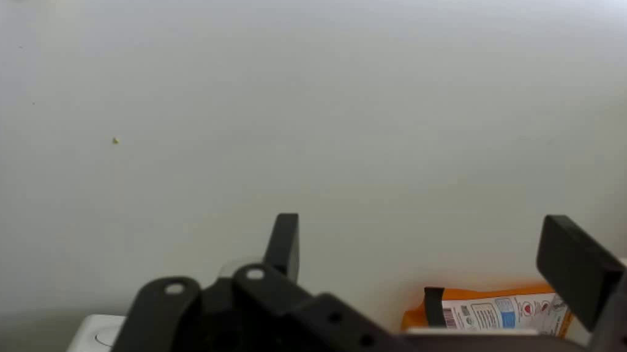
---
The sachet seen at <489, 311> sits four hundred thirty-two millimetres from the camera.
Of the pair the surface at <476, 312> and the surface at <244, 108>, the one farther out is the surface at <476, 312>.
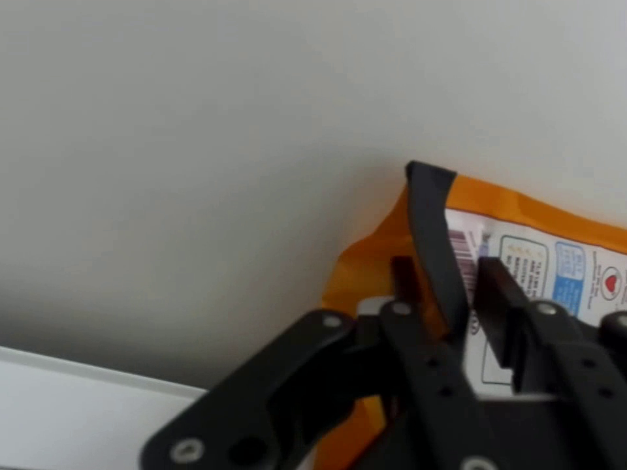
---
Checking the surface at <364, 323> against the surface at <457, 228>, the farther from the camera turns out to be the surface at <457, 228>.
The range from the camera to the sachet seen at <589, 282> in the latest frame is one hundred eighty-eight millimetres.
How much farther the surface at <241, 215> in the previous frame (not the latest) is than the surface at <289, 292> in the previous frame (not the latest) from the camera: two hundred eighty-five millimetres.
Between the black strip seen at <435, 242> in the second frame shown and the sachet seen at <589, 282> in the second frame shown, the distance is eighty-two millimetres.
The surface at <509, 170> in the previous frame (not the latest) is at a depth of four hundred seven millimetres.
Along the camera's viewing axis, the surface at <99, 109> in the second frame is one hundred forty-six millimetres out.
